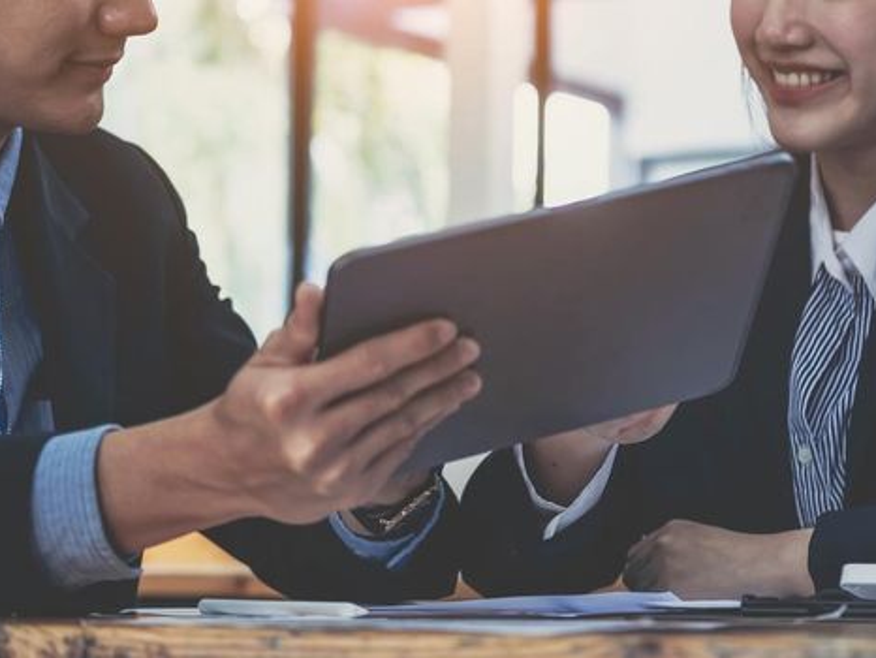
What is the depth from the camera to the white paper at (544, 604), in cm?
123.5
